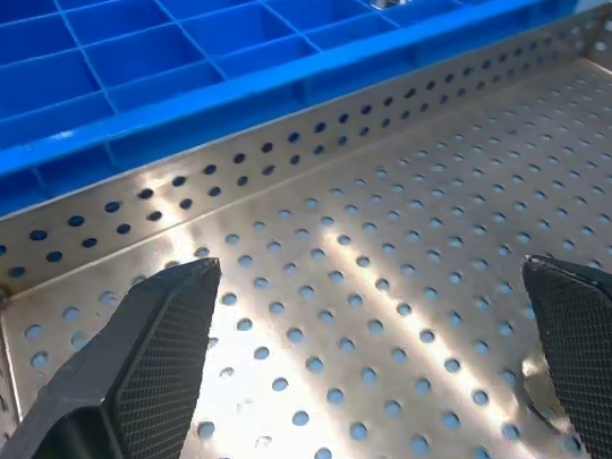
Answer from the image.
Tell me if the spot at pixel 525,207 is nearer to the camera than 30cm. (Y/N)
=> Y
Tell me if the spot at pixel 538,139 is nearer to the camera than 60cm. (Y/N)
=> Y
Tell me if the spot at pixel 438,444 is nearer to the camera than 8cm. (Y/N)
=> N
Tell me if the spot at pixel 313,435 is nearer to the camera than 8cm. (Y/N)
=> N
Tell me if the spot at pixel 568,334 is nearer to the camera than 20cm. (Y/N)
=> Y
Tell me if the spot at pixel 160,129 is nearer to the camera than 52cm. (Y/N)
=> Y
